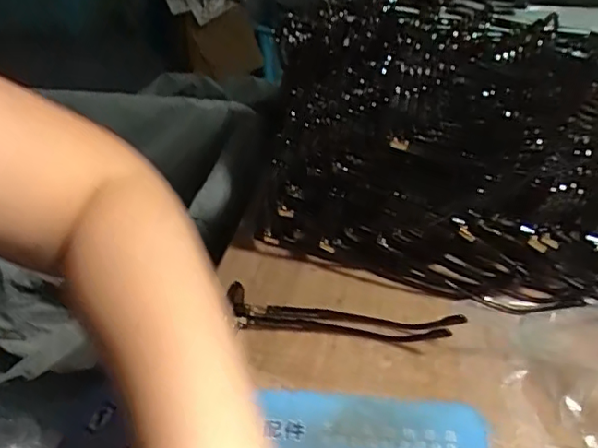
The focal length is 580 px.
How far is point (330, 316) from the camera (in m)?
0.370
